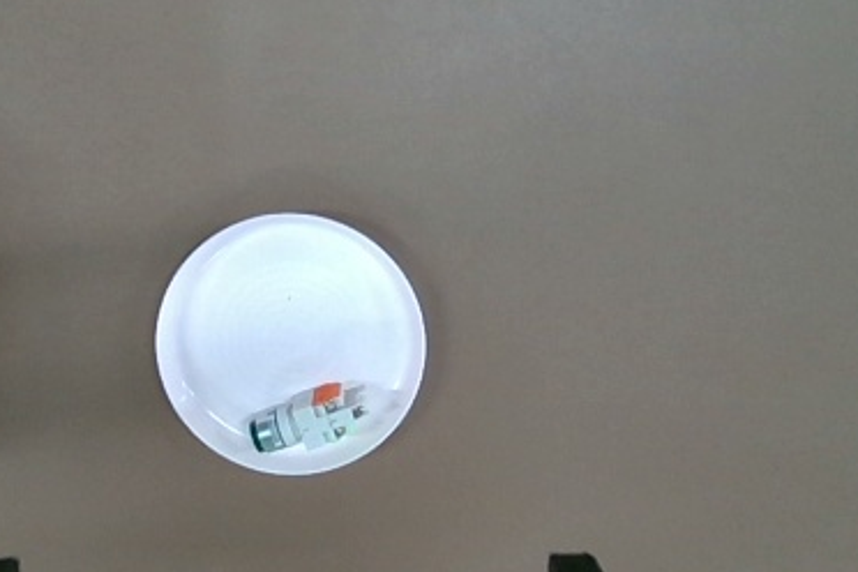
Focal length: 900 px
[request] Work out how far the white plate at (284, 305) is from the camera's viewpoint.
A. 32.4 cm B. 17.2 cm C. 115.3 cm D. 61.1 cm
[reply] D. 61.1 cm
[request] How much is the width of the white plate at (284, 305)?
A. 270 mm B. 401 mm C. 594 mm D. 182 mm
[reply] D. 182 mm
